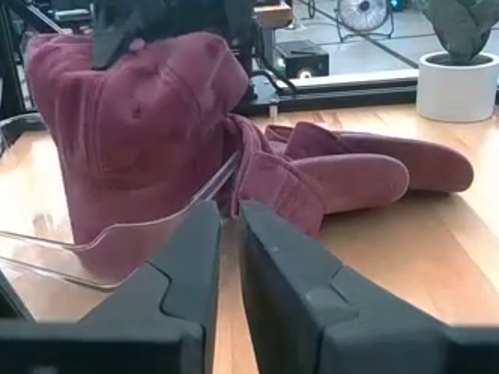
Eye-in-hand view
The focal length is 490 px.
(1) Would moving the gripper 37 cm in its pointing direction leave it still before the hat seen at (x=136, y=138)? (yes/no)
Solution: no
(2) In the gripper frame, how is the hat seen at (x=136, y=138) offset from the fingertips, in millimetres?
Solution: left by 39, down by 46 and forward by 204
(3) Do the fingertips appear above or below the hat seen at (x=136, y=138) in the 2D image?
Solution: below
